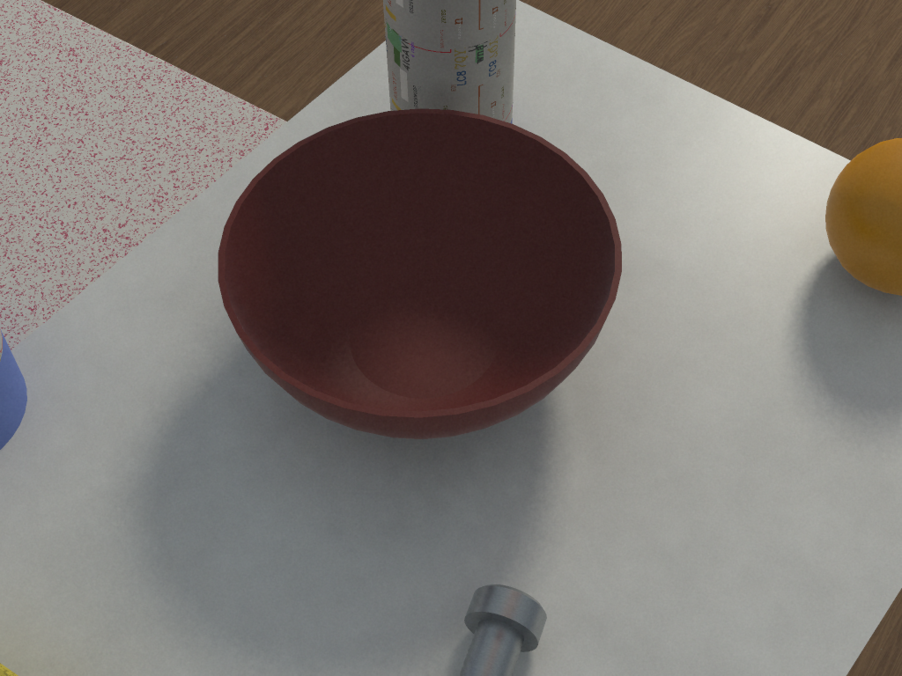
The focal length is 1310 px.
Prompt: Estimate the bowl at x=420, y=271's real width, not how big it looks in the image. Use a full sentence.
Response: Edge to edge, the bowl at x=420, y=271 spans 174 mm.

